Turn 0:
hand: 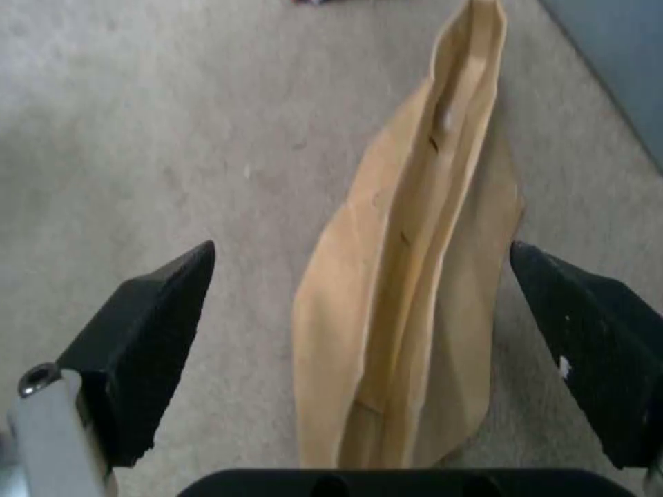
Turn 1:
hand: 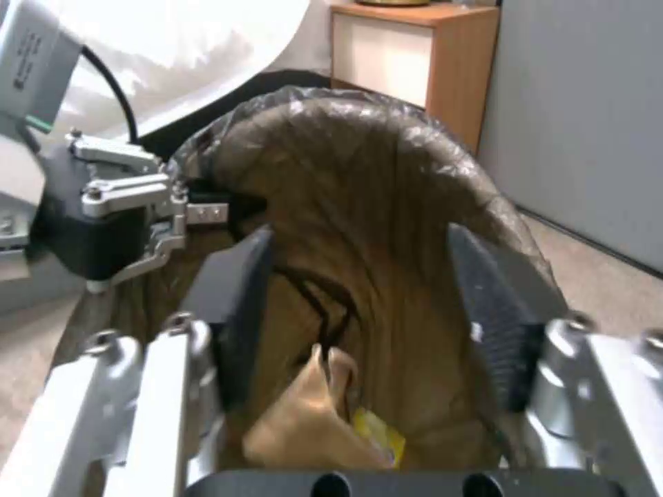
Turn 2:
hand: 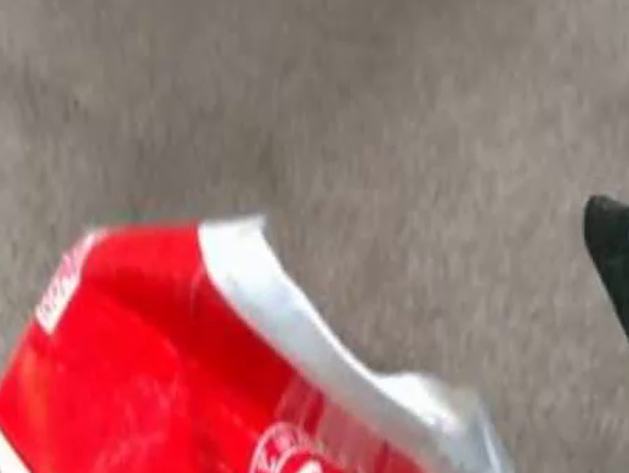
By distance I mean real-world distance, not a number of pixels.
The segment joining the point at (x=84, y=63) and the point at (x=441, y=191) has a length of 0.136 m.
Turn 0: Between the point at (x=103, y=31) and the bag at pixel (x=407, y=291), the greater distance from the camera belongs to the point at (x=103, y=31).
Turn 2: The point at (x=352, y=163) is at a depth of 0.250 m.
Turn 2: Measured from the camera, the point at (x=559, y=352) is 0.239 m away.
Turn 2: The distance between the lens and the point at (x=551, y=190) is 0.261 m.
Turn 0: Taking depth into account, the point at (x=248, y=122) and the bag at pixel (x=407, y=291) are 0.151 m apart.
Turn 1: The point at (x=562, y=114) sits 0.966 m from the camera.
